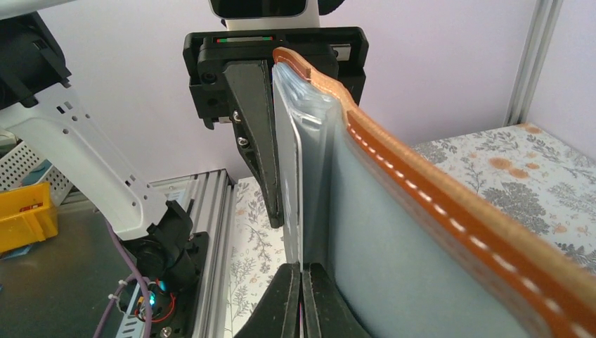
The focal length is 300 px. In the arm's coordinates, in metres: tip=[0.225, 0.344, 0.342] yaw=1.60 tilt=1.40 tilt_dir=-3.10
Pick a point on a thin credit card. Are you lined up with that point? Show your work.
Thin credit card: at (298, 204)
Where the gripper would land if lowered straight down: (305, 279)
Offset right in the picture ≈ 0.001 m
Offset up in the picture ≈ 0.008 m
Picture right, in the arm's axes = (cos(yaw), sin(yaw)) = (cos(1.60), sin(1.60)) = (-0.029, 1.000)
Picture up, in the arm's axes = (-sin(yaw), cos(yaw)) = (-1.000, -0.029)
Move = offset right × picture right + offset up × picture up = 0.001 × (-0.029, 1.000) + 0.008 × (-1.000, -0.029) = (-0.008, 0.001) m
Target = tip + move = (0.225, 0.344) + (-0.008, 0.001) = (0.217, 0.345) m
Length of the move = √((-0.008)² + 0.001²) = 0.008 m
Lined up (within 0.02 m)? 0.008 < 0.02, so yes
